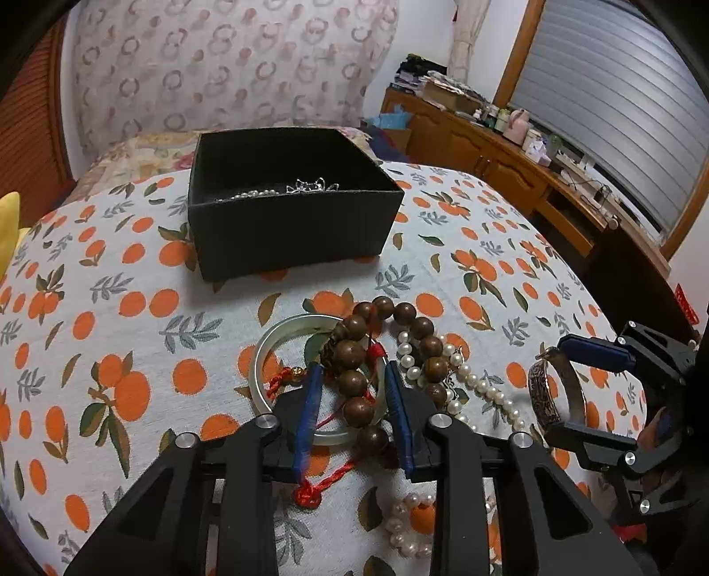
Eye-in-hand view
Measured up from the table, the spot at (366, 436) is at 1.9 centimetres.
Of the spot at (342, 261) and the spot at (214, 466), the spot at (342, 261) is lower.
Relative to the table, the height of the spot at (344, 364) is 1.9 centimetres.
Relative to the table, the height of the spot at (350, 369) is 1.8 centimetres.
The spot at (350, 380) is 2.1 centimetres above the table.
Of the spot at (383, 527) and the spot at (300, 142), the spot at (383, 527) is lower.
